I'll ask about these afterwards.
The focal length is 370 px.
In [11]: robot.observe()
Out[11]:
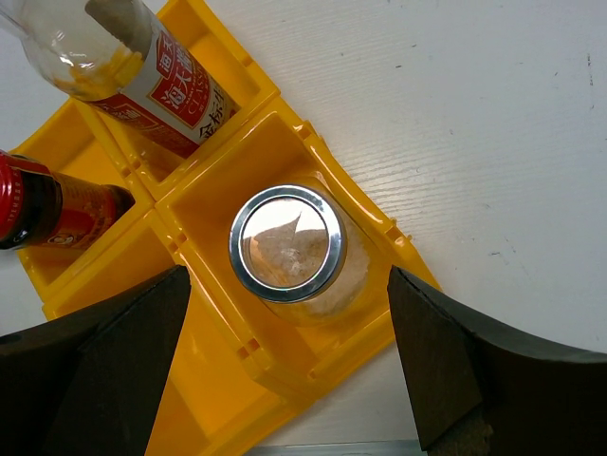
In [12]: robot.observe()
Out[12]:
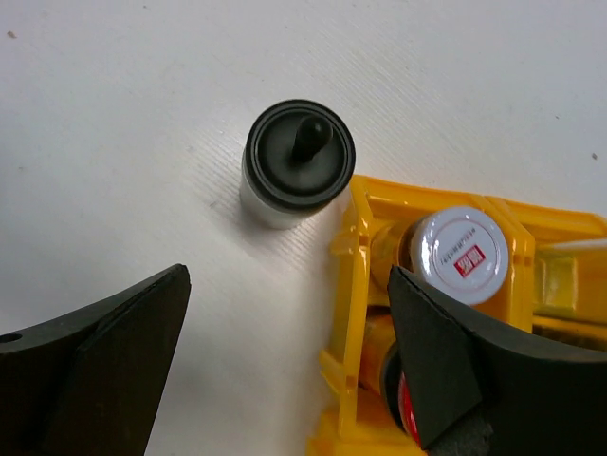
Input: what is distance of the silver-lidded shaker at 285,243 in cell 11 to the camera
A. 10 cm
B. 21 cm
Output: B
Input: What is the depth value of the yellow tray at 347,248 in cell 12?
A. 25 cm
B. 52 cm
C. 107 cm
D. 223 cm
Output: A
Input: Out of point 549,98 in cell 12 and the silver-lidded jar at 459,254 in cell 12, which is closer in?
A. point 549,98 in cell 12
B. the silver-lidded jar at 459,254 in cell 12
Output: B
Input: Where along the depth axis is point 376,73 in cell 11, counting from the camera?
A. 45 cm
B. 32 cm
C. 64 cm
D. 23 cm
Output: B
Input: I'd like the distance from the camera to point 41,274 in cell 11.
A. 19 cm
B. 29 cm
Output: B
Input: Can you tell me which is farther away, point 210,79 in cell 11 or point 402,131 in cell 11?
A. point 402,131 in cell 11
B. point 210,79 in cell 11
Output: A
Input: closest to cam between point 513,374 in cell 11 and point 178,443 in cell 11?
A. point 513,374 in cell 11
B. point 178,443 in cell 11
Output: A
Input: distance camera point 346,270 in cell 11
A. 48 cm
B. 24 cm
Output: B
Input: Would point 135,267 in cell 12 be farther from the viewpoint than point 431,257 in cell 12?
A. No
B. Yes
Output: B
